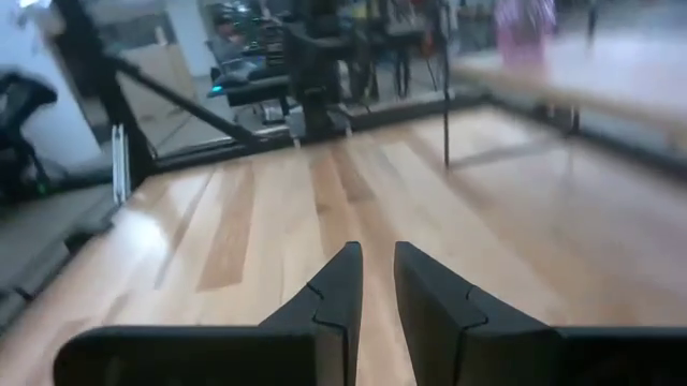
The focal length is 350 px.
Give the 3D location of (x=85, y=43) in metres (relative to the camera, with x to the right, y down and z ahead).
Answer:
(-0.437, -0.255, 0.581)

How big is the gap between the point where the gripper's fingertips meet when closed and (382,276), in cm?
22.9

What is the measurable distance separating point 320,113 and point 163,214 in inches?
13.72

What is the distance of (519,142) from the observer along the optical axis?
1.815 ft

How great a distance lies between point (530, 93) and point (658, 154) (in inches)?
9.56

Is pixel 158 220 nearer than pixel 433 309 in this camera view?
No

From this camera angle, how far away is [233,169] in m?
0.650

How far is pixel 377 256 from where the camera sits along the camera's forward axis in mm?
357

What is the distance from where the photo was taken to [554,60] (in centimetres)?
35.1

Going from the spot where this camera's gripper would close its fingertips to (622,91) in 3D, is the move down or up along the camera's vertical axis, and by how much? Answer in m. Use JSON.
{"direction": "up", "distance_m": 0.088}

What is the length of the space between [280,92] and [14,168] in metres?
0.734

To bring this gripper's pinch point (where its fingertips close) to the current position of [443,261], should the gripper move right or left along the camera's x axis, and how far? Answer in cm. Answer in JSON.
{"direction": "right", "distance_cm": 8.5}

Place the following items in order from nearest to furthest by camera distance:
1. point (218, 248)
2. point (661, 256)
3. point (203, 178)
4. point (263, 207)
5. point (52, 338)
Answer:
point (661, 256) < point (52, 338) < point (218, 248) < point (263, 207) < point (203, 178)

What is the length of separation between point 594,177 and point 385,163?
278 millimetres

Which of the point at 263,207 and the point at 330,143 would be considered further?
the point at 330,143

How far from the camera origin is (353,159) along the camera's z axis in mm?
602

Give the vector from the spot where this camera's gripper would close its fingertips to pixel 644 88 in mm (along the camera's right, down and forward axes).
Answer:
(193, -90, 124)

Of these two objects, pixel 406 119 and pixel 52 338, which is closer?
pixel 52 338

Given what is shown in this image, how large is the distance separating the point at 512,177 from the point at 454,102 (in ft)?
1.113

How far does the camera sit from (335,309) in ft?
0.210

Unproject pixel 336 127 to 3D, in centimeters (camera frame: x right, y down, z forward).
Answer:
(-1.6, -13.7, 71.4)

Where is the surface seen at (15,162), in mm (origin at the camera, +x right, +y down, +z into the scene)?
(-624, -60, 654)

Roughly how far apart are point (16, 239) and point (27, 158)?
0.229 m

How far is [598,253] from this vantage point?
1.014 ft

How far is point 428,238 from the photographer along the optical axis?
0.370 metres

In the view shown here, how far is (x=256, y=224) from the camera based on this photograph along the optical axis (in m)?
0.455

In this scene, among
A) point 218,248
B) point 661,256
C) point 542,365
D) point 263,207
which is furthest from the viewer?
point 263,207
